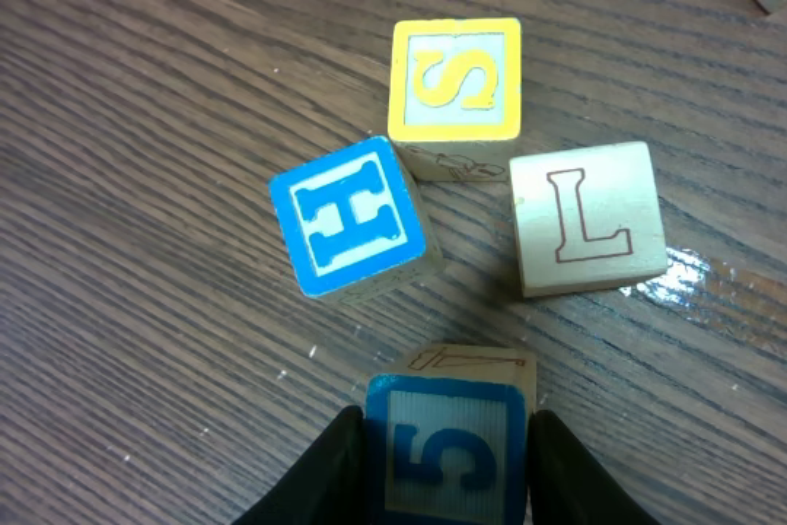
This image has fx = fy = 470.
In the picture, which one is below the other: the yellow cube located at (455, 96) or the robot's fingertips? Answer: The robot's fingertips.
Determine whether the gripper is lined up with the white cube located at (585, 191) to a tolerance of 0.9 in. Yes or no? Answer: No.
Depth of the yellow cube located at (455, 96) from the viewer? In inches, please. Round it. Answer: 4 in.
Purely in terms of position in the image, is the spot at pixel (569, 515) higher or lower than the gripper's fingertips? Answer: Lower.
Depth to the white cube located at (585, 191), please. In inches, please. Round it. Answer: 4 in.
